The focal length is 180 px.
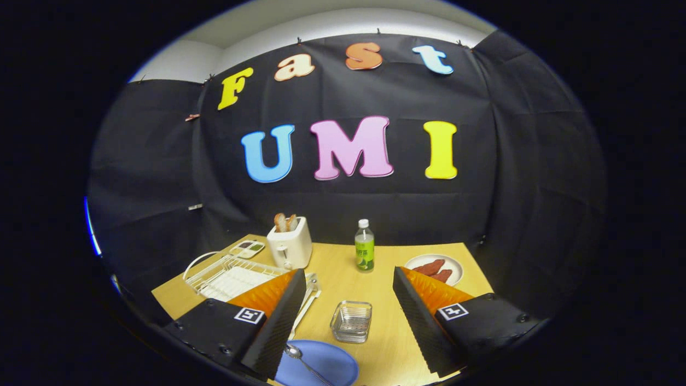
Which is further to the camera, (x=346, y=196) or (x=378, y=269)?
(x=346, y=196)

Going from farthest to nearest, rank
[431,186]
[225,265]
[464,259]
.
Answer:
1. [431,186]
2. [225,265]
3. [464,259]

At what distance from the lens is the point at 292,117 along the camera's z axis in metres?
0.78

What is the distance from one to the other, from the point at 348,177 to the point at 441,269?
0.56 m

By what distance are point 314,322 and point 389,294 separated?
227 millimetres

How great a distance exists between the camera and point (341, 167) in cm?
77.5

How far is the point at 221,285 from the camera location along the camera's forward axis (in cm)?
42.8

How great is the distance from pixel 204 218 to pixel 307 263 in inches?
36.66

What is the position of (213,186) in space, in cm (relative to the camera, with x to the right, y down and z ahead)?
(-86.4, -6.1, 96.3)

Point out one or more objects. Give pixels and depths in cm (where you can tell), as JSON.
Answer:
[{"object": "glass basket", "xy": [351, 322]}, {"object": "spoon", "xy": [304, 364]}, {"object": "small tray", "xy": [248, 248], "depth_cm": 72.1}, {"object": "counter", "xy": [346, 273], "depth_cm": 55.2}, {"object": "blue plate", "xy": [329, 364]}]

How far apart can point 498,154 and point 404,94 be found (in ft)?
1.90

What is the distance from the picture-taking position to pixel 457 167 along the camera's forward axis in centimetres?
69.6

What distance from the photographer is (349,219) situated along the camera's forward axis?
0.81 metres

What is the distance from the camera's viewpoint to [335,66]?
0.69 m

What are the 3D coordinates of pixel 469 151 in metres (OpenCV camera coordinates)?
(0.591, -0.231, 0.670)

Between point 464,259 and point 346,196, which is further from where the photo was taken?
point 346,196

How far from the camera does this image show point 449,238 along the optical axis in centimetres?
75.9

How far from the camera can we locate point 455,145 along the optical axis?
67.7 cm
